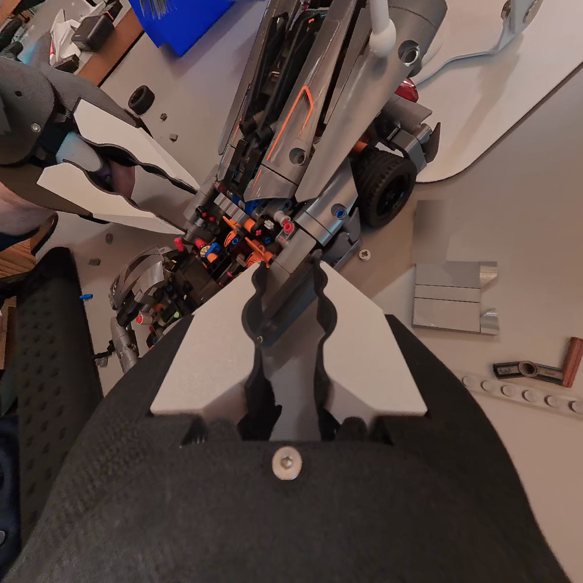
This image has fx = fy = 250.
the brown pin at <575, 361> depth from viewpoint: 0.12 m.
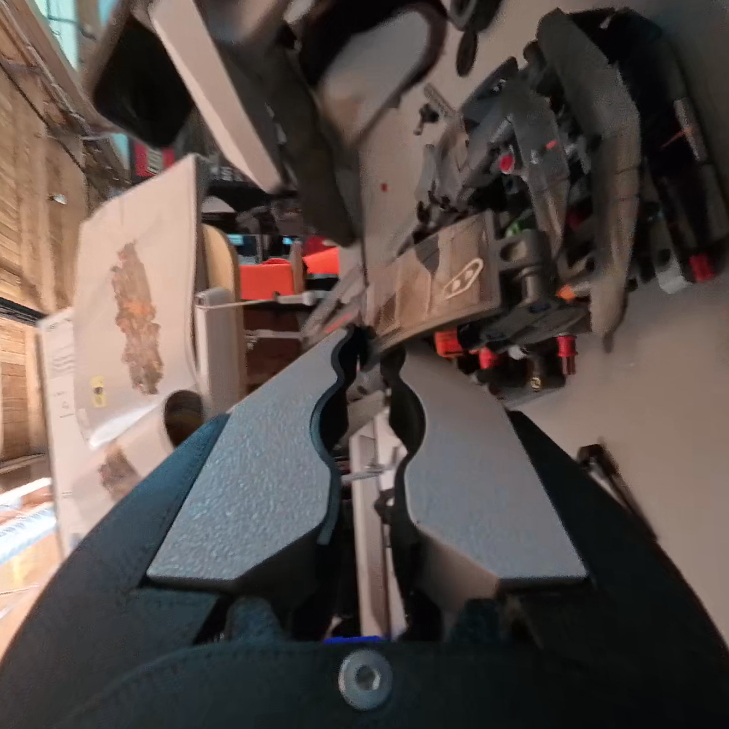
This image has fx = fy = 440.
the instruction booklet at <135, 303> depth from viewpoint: 0.41 m.
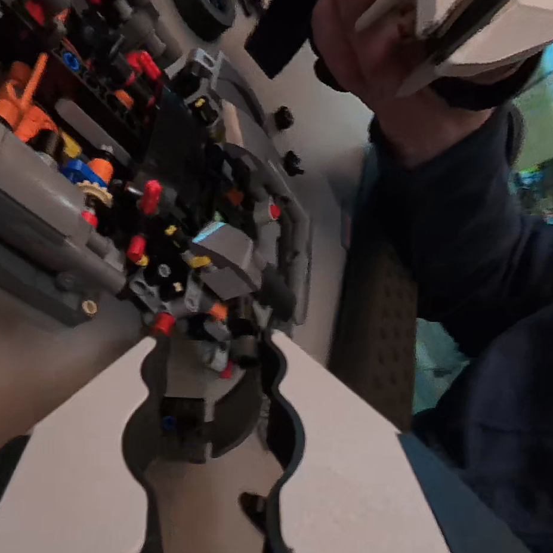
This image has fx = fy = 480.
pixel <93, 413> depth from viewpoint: 0.09 m.
